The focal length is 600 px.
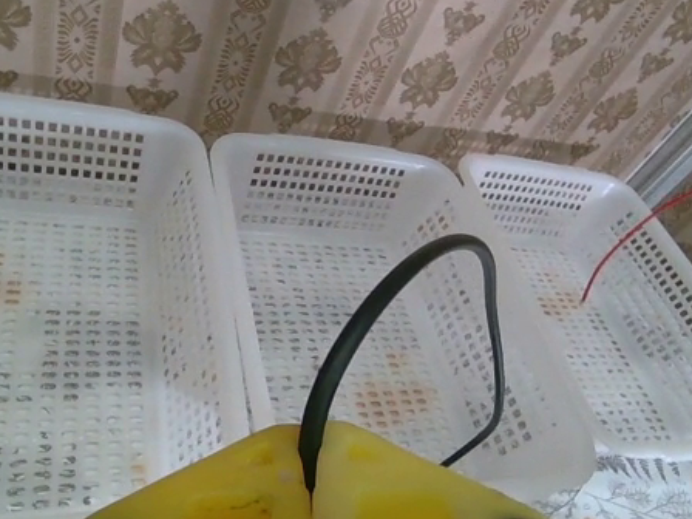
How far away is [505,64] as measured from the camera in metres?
0.658

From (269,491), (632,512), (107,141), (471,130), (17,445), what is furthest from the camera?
(471,130)

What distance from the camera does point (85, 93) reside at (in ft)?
1.742

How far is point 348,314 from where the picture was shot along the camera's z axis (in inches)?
23.48

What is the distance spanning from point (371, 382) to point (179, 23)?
1.186ft

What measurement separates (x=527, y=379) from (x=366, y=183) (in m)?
0.248

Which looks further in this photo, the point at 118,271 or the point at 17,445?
the point at 118,271

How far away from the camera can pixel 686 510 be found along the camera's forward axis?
0.608 metres

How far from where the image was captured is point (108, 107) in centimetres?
50.6

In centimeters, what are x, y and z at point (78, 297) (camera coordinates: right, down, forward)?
(-22.6, 3.2, 49.2)

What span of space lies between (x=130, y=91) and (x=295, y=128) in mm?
177

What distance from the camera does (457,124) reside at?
711 mm

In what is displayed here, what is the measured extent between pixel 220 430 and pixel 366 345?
226 millimetres

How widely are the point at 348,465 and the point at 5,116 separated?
0.503 metres

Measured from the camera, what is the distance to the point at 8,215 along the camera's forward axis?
51.4 cm

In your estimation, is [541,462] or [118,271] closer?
[541,462]

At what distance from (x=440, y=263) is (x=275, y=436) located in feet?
1.787

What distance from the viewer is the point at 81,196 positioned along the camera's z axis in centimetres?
53.9

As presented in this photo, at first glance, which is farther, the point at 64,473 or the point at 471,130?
the point at 471,130

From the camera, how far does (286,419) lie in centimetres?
49.8

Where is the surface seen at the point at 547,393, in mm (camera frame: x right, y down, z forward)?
(162, 107, 502)

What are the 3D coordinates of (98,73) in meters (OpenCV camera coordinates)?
(-0.223, -0.168, 0.520)

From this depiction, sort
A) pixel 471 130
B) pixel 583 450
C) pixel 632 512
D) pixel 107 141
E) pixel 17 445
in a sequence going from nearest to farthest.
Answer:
pixel 17 445
pixel 583 450
pixel 107 141
pixel 632 512
pixel 471 130
